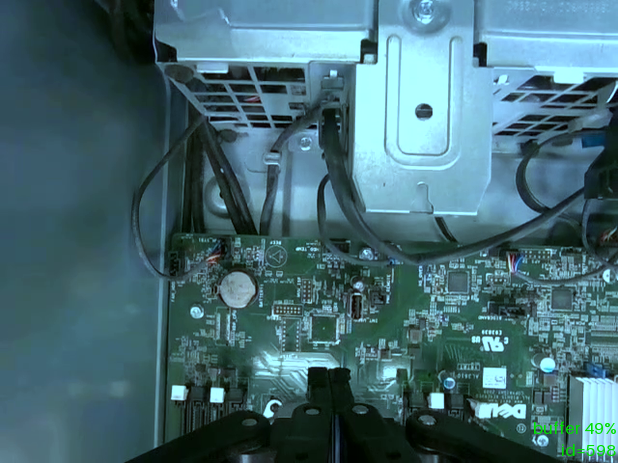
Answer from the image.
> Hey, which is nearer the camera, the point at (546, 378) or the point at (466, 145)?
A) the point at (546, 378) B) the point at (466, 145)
B
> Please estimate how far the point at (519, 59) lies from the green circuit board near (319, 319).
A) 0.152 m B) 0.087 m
A
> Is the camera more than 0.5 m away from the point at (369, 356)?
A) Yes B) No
B
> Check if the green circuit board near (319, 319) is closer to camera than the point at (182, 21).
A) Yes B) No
B
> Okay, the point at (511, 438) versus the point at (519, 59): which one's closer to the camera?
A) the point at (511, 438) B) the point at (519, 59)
B
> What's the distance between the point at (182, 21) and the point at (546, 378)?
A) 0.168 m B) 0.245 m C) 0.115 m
B
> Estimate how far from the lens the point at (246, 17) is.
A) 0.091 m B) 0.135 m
B
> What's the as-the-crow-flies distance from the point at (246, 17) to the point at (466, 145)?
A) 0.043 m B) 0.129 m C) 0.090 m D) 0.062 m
C
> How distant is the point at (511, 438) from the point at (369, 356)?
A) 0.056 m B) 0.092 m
B
